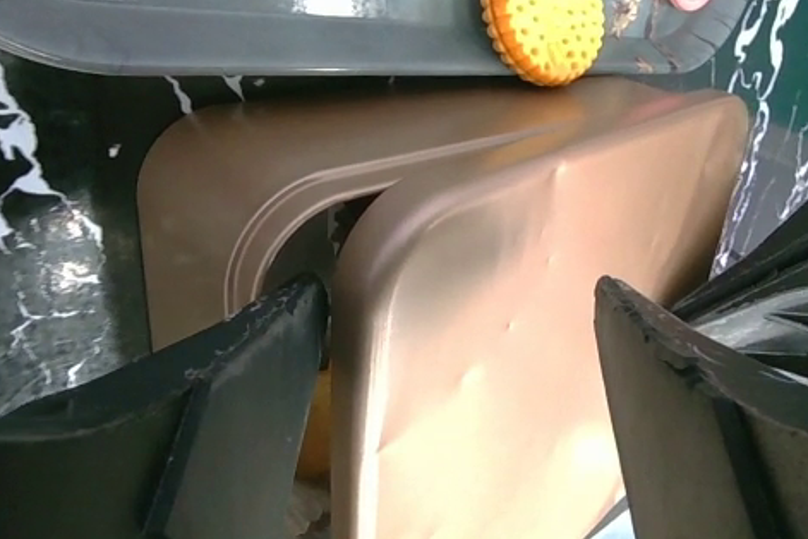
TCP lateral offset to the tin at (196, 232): 5 cm to the left.
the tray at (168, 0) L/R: Left.
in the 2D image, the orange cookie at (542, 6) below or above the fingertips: Above.
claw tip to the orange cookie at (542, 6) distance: 10 cm.
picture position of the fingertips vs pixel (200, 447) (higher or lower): Higher.
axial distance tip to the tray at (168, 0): 5 cm.
